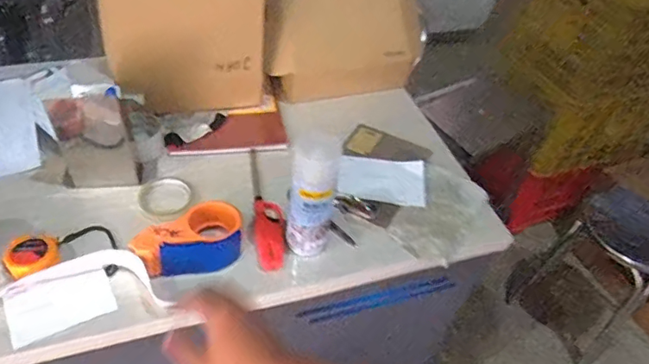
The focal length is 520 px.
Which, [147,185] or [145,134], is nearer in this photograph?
[147,185]

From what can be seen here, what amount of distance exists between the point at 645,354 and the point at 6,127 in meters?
1.87

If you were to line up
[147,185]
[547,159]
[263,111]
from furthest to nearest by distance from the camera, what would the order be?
[547,159] > [263,111] > [147,185]

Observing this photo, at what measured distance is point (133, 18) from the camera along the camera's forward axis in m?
0.88

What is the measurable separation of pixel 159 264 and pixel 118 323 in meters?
0.10

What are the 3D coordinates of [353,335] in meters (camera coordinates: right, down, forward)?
(0.051, 0.272, 0.907)

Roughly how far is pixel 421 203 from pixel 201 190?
1.257 ft

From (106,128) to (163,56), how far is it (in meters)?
0.16

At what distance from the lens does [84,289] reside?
732 millimetres

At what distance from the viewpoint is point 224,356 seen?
501 millimetres

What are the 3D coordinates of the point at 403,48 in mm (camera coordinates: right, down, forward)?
(174, -294, 1150)

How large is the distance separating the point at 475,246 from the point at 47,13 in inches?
45.83

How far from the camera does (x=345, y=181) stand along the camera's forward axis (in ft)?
2.93

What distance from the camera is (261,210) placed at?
2.833 ft

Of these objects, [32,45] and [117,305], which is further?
[32,45]

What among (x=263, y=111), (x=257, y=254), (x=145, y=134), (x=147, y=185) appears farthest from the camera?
(x=263, y=111)

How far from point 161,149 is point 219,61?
0.20 m

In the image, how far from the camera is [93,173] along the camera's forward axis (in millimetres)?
853

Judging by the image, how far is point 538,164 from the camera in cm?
161.2

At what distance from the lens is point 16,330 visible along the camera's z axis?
0.68 meters

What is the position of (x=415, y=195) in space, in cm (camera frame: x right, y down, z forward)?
(16.1, 2.4, 91.8)

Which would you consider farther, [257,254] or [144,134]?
[144,134]

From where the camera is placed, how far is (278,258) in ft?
2.54
